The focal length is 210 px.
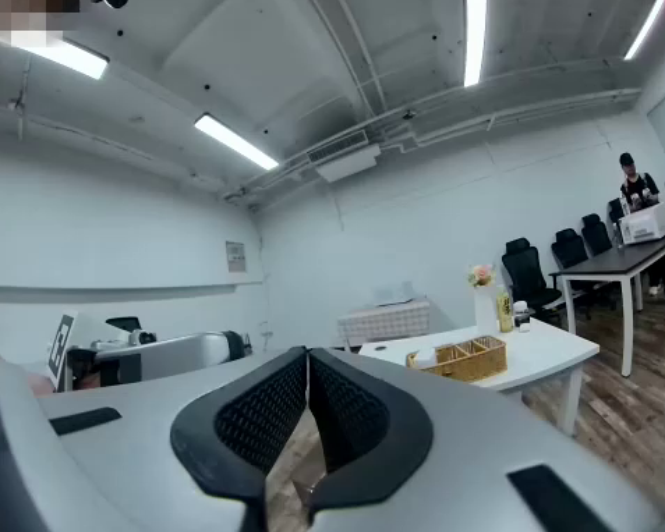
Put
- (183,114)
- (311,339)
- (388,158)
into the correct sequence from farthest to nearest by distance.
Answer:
(311,339) > (388,158) > (183,114)

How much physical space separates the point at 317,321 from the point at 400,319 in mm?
1725

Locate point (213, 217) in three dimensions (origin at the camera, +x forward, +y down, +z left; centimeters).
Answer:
(301.2, -75.2, 190.0)

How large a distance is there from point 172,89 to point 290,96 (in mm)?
1345

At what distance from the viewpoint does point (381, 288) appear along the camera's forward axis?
2628 millimetres

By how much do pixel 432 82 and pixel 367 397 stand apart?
3.78 metres

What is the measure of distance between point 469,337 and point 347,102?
2.87 m

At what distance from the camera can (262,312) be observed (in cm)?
372.1

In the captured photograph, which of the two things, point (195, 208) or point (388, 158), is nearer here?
point (195, 208)

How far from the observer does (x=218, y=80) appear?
1497mm

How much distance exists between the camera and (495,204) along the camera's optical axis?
2568 millimetres

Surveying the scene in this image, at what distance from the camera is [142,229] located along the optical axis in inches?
75.45

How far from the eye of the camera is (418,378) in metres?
0.08

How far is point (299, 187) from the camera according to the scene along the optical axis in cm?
363.5

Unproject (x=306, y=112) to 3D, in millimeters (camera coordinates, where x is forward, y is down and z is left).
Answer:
(2327, -2014, 312)

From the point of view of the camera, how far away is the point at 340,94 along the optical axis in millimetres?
2144

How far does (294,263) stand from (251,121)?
2.37m

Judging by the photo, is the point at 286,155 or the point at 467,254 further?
the point at 286,155

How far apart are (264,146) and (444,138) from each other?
2.56 metres

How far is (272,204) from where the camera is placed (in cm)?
386.4

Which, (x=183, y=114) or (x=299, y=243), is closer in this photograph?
(x=183, y=114)

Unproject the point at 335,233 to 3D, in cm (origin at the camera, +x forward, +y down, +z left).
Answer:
(344.2, -53.6, -5.0)

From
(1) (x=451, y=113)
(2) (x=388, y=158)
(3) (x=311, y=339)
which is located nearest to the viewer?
(1) (x=451, y=113)
